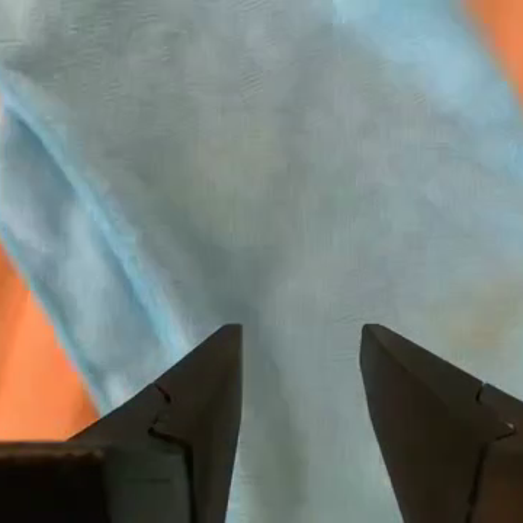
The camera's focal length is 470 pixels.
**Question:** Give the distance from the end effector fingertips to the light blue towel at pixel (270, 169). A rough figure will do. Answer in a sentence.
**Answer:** From the fingertips, the distance to the light blue towel at pixel (270, 169) comes to 10 centimeters.

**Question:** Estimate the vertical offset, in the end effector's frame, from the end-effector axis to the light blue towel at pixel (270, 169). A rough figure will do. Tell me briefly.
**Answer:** It's 3 centimeters up in the gripper's frame.

